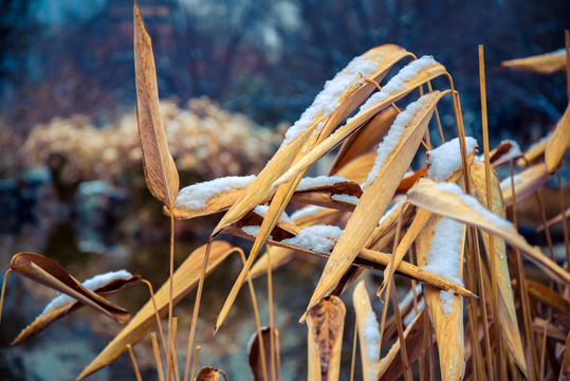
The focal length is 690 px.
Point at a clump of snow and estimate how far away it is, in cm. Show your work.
Pixel: (333, 93)
Edges: (280, 148), (380, 52)
Apparent size = √((380 - 280)² + (148 - 52)²) = 139 px
Real size ≈ 15.5 cm
Depth = focal length × real size / apparent size = 690 × 15.5 / 139 = 76.9 cm
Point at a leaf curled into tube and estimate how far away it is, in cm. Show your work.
Pixel: (63, 283)
Edges: (14, 255), (128, 319)
Apparent size = √((128 - 14)² + (319 - 255)²) = 131 px
Real size ≈ 14.7 cm
Depth = focal length × real size / apparent size = 690 × 14.7 / 131 = 77.4 cm
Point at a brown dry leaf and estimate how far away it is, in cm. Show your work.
Pixel: (375, 197)
Edges: (310, 307), (437, 91)
Apparent size = √((437 - 310)² + (307 - 91)²) = 251 px
Real size ≈ 24.6 cm
Depth = focal length × real size / apparent size = 690 × 24.6 / 251 = 67.6 cm
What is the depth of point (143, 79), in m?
0.679
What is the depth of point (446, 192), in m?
0.607
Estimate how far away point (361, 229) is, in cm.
65.7
